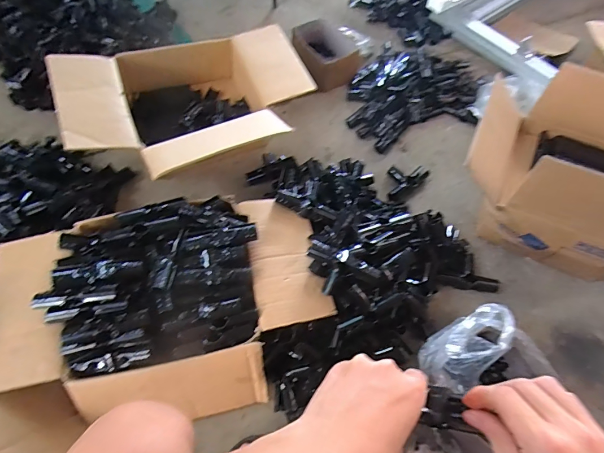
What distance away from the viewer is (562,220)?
764 mm

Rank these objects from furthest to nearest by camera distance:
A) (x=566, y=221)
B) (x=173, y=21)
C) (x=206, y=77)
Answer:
(x=173, y=21), (x=206, y=77), (x=566, y=221)

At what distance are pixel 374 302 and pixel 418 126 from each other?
65.7 centimetres

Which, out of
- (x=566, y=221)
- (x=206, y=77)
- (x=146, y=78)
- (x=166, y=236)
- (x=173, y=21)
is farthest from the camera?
(x=173, y=21)

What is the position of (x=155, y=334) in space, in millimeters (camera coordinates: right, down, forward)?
(-238, 175, 586)

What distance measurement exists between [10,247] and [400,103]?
973 mm

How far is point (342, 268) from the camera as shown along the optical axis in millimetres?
636

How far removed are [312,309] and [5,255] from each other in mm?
542

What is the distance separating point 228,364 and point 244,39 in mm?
851

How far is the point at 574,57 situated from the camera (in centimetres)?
127.2

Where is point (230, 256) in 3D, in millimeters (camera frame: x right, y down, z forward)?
(-127, 54, 644)

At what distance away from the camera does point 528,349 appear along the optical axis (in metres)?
0.68

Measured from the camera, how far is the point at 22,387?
56.1cm

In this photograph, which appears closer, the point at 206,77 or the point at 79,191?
the point at 79,191

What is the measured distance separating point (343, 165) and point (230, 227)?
0.35 m

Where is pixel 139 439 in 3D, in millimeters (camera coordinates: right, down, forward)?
(-129, 169, 286)

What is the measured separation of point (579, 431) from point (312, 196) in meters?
0.55

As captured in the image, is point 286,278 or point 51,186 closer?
point 286,278

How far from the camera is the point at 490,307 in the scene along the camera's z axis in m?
0.68

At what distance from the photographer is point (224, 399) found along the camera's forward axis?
626mm

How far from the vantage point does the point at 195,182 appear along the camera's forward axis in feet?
3.11

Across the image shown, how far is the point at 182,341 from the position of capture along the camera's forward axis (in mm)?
590

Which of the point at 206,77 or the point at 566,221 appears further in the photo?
the point at 206,77
